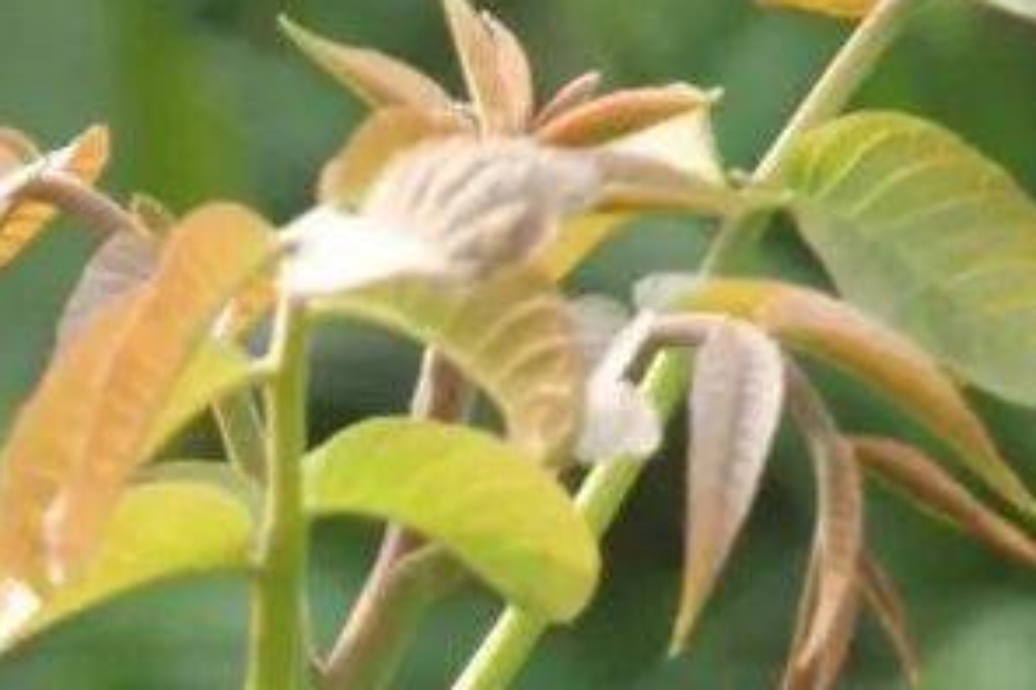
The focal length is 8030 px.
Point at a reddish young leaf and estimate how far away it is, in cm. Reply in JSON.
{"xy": [113, 394], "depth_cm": 67.5}
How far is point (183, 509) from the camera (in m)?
0.704
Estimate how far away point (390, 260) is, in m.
0.661
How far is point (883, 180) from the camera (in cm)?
71.4
